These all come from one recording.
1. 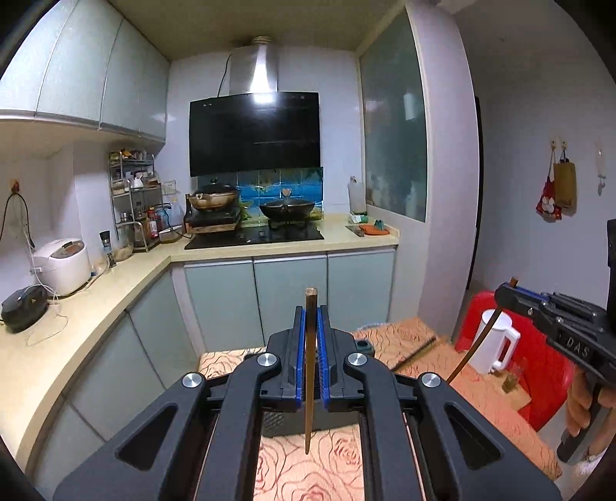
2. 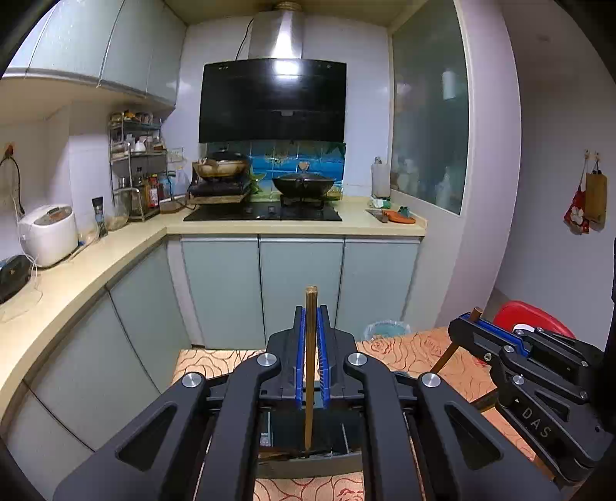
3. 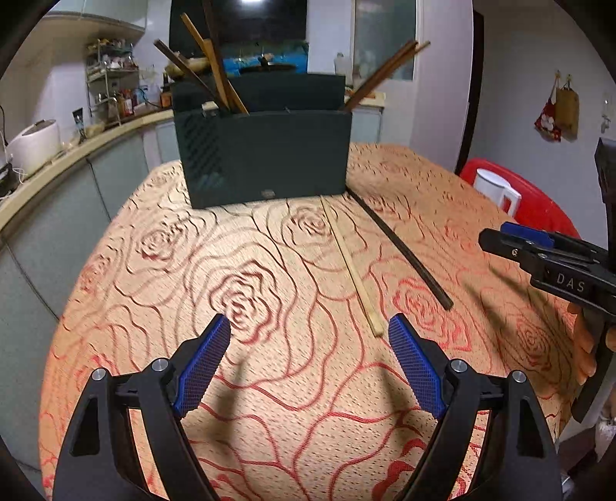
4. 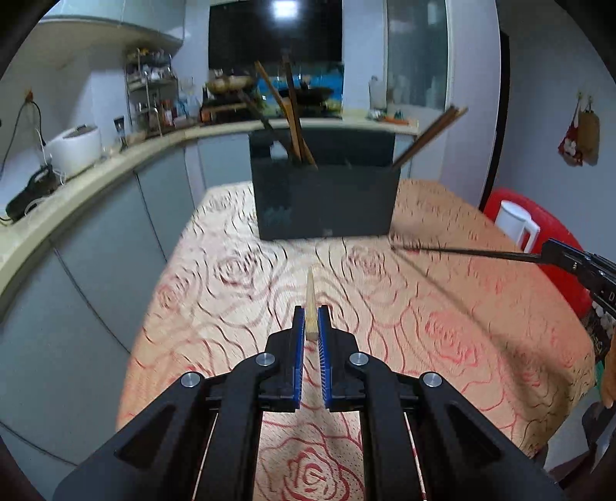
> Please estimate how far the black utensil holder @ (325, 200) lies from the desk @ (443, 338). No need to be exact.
0.23 metres
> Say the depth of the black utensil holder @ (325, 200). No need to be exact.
0.32 metres
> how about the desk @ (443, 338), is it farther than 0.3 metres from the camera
no
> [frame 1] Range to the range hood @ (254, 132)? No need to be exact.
1.31 metres
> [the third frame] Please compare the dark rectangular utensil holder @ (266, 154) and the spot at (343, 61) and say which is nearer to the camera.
the dark rectangular utensil holder @ (266, 154)
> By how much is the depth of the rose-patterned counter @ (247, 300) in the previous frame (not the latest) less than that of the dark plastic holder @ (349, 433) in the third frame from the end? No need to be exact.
0.04 metres
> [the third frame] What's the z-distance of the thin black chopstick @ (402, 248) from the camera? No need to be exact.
0.22 metres
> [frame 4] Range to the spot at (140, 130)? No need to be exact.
0.94 metres
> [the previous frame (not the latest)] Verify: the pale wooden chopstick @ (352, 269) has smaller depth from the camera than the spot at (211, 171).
yes
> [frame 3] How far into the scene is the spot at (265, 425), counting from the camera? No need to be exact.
0.11 metres
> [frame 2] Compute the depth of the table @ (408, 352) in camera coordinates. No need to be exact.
0.46 metres
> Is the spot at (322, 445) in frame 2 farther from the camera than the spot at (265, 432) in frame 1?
no
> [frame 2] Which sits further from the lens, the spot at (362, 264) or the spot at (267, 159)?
the spot at (267, 159)
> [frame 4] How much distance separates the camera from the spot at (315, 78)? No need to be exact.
1.26 metres
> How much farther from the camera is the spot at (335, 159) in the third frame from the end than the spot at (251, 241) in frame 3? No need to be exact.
1.16 metres
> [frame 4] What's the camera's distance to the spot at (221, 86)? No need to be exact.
0.96 metres
